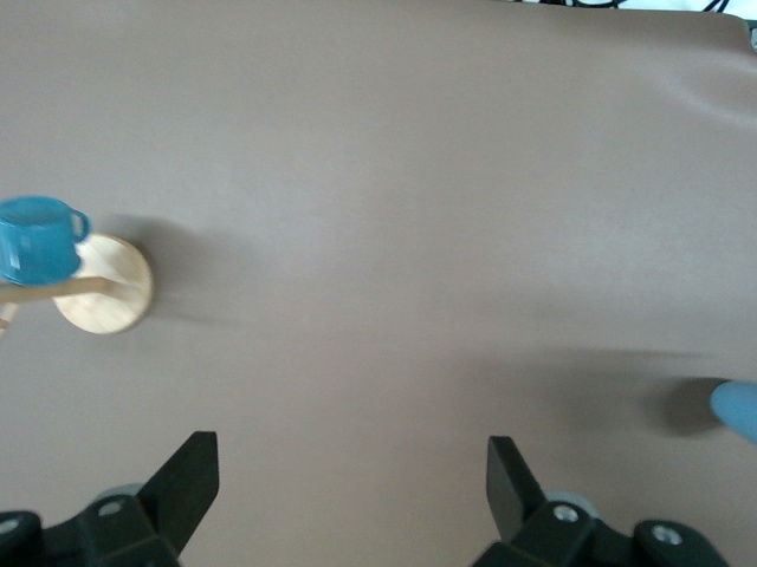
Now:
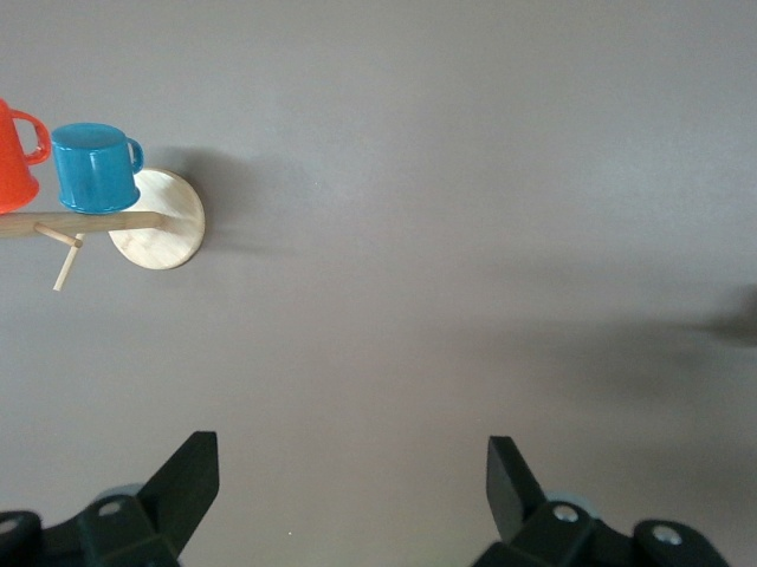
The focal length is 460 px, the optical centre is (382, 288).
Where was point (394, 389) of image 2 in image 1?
[334, 461]
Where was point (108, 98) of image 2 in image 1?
[63, 165]
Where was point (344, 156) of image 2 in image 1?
[293, 232]
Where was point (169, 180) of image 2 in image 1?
[118, 246]
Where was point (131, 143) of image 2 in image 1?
[79, 215]
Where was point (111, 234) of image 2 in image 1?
[55, 299]
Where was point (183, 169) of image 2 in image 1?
[133, 236]
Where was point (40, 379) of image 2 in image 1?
out of view
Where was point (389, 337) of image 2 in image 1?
[331, 409]
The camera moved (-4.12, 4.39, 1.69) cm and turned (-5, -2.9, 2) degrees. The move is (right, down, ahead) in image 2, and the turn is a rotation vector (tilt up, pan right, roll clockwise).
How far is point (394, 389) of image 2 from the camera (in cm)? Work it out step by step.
Same point in image 1: (334, 461)
Lens distortion: small
With the camera's turn undone = (334, 461) rotated by (5, 2.9, -2) degrees = (364, 417)
Parallax in x = 364 − 394 = -30 px
Pixels from centre = 364 − 382 = -18 px
Depth = (focal length × move right − pixels from centre × move ahead) ÷ parallax = (460 × (-4.12) − (-18) × 1.69) ÷ (-30) = (-1895.2 − (-30.42)) ÷ (-30) = -1864.78 ÷ (-30) = 62.2 cm
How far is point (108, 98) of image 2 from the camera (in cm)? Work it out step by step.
Same point in image 1: (63, 165)
Lens distortion: small
With the camera's turn undone = (63, 165) rotated by (5, 2.9, -2) degrees = (84, 137)
Parallax in y = 137 − 98 = 39 px
Pixels from centre = 137 − 288 = -151 px
Depth = (focal length × move down − pixels from centre × move ahead) ÷ parallax = (460 × 4.39 − (-151) × 1.69) ÷ 39 = (2019.4 − (-255.19)) ÷ 39 = 2274.59 ÷ 39 = 58.3 cm
